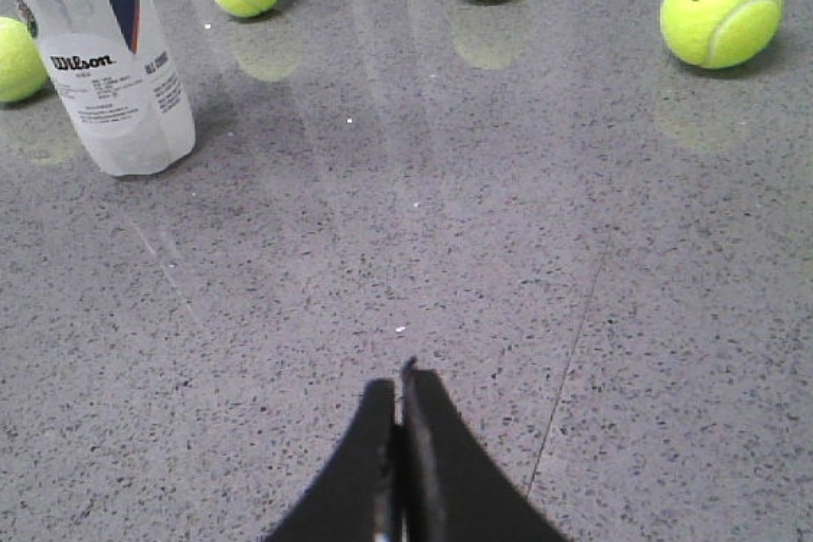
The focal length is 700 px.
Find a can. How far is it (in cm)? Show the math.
Position in the image: (100, 42)
Edge pixels: (40, 50), (154, 5)
Apparent span = √((154 - 40)² + (50 - 5)²) = 123 px
Physical span ≈ 6.7 cm
Distance = focal length × physical span / apparent span = 700 × 6.7 / 123 = 38.1 cm
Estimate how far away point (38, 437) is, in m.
0.314
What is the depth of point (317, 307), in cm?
34.4
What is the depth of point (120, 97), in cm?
41.8
